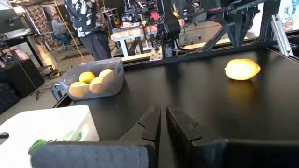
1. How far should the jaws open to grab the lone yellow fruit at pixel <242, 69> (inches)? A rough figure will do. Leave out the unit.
2
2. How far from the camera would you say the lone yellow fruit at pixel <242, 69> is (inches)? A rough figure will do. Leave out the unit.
15
